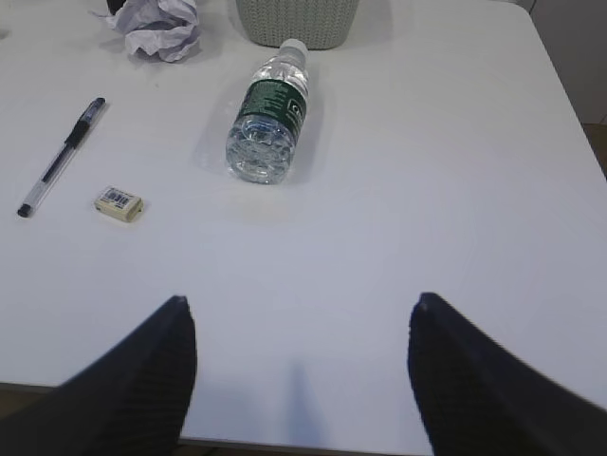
estimated depth of the bottle: 39 cm
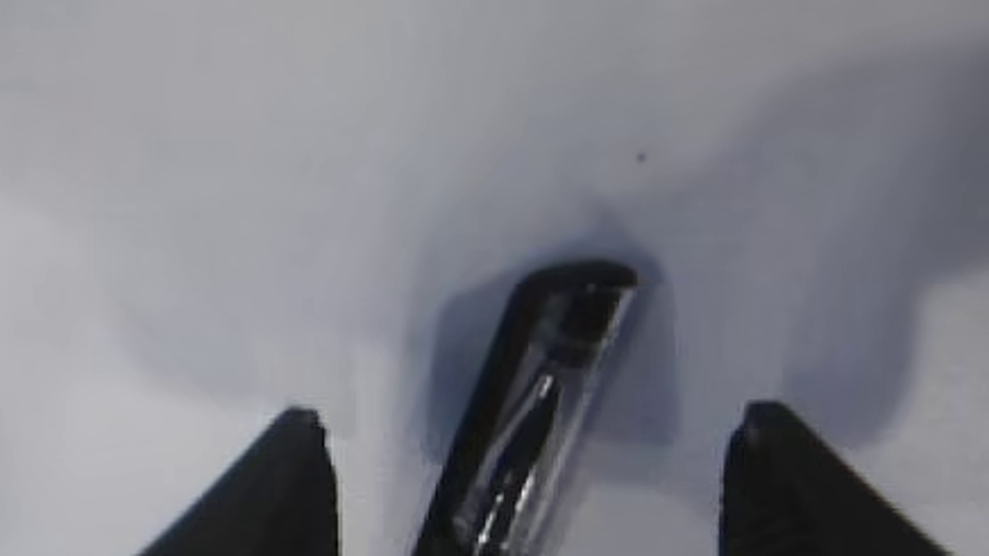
estimated depth of the pen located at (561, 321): 12 cm
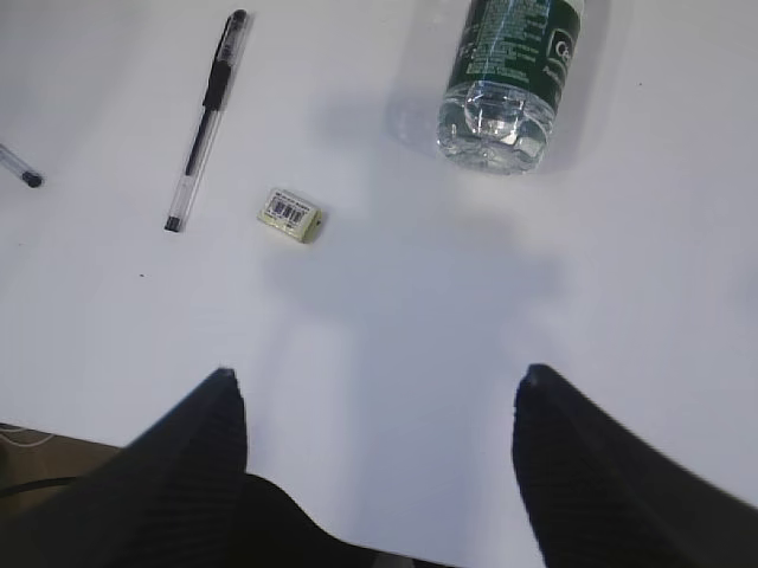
estimated depth of the bottle: 29 cm
